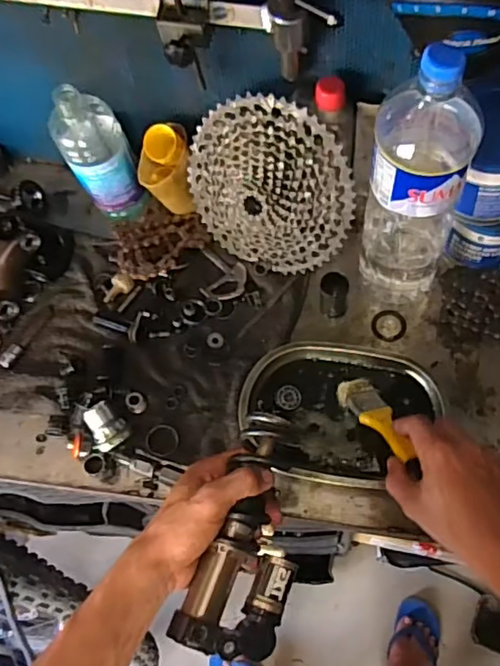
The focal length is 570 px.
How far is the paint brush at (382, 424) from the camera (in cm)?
57.7
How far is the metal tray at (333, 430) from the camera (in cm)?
62.8
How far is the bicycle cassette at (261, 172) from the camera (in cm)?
62.7
